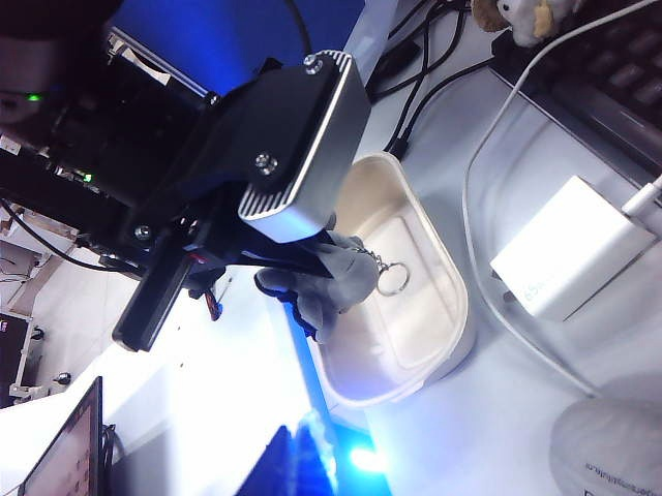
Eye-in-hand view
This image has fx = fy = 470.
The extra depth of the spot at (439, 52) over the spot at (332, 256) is 16.7 centimetres.
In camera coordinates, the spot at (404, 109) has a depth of 40.8 centimetres.
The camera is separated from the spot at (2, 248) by 366.2 centimetres.
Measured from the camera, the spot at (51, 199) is 40.7 centimetres away.
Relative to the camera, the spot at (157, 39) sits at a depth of 46.4 centimetres.
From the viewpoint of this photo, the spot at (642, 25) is 26.3 centimetres away.
